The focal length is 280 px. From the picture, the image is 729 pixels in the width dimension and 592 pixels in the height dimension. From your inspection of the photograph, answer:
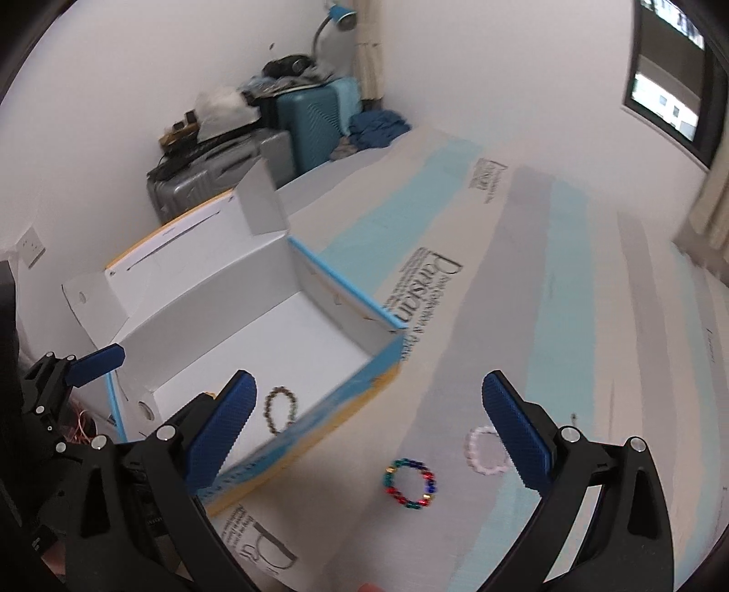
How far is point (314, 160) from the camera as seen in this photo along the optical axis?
0.896m

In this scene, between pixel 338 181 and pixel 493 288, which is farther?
pixel 338 181

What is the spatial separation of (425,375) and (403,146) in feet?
2.827

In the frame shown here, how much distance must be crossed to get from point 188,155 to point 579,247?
1.124 metres

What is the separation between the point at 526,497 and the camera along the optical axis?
257mm

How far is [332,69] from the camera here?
0.786 metres

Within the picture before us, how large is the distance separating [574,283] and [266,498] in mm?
718

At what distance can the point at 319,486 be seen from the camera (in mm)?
277

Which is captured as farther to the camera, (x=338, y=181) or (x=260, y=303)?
(x=338, y=181)

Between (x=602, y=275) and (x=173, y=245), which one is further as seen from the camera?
(x=602, y=275)

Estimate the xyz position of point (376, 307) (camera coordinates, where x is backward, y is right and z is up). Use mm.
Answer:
(-307, 5, -11)

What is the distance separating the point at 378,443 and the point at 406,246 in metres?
0.403

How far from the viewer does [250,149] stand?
683 millimetres

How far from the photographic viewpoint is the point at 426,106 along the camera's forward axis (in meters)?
0.947

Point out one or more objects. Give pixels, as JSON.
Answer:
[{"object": "multicoloured bracelet", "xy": [410, 484]}]

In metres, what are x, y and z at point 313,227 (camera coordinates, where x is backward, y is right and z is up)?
(-0.622, -0.134, 0.158)

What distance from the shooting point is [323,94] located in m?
0.780

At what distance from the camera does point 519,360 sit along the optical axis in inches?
15.94
